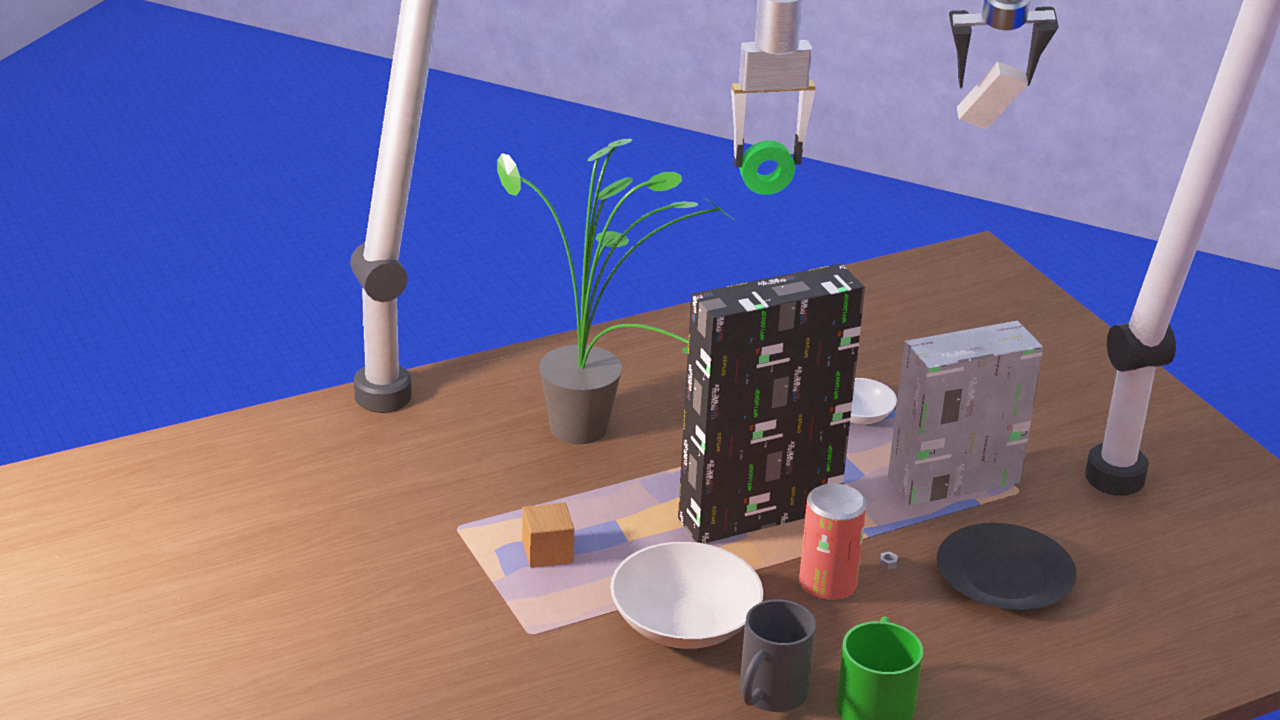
1. How far away does the point at column 723, row 403 sit from the point where this was shot?
2.39 m
2. For this image, is the cube at column 548, row 534 less than 1.3 m away from the camera? Write 1 for yes and 0 for no.
0
3. Find the distance between the box at column 963, row 411 and the camera.
2.52 m
4. What depth would a depth sensor at the camera report for the can at column 832, row 541?
2.36 m
5. Compared with the point at column 957, row 558, is the point at column 404, row 358 closer to the camera? Write 1 for yes and 0 for no.
0
6. please estimate depth for the nut at column 888, row 560
2.48 m
7. Can you tell if the point at column 566, row 536 is more than 2 m away from the camera? Write 1 for yes and 0 for no.
1
8. Next, the distance between the nut at column 888, row 560 and the can at column 832, row 541.
0.14 m
